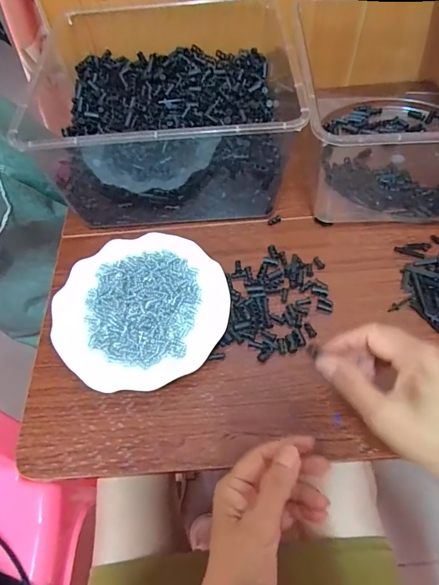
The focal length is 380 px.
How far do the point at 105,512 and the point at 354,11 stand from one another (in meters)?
0.715

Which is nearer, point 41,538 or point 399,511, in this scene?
point 41,538

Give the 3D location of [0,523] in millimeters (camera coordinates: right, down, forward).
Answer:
(-295, 312, 514)

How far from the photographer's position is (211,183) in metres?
0.436

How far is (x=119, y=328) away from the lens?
15.76 inches

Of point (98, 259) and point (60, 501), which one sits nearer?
point (98, 259)

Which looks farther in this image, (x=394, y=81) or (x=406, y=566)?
(x=406, y=566)

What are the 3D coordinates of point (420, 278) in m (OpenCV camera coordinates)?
(0.219, -0.016, 0.423)

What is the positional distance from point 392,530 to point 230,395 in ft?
2.099

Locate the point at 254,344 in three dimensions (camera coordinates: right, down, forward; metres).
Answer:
(0.037, 0.054, 0.398)

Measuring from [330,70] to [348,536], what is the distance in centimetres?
63.8

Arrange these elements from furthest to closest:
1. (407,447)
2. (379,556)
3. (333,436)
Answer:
(379,556), (333,436), (407,447)

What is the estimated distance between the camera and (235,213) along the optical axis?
478 millimetres

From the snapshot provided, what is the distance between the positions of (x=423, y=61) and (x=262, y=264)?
43.8 cm

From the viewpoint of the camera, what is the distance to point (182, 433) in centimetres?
35.6

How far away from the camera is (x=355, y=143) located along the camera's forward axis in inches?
13.86

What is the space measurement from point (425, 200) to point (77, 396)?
1.513 ft

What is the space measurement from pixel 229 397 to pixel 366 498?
190mm

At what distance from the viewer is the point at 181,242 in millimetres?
450

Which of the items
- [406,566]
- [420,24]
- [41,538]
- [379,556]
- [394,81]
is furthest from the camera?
[406,566]

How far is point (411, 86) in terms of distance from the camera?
608 mm

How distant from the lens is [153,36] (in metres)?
0.547

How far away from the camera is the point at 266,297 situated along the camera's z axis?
0.425 m
